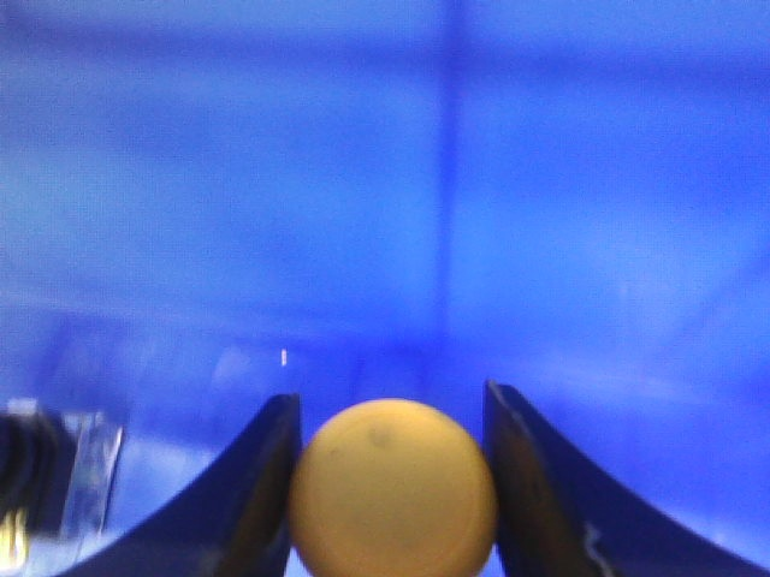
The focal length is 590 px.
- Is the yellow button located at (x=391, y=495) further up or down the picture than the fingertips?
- down
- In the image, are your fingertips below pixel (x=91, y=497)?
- no
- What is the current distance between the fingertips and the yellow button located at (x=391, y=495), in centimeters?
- ~2.2 cm
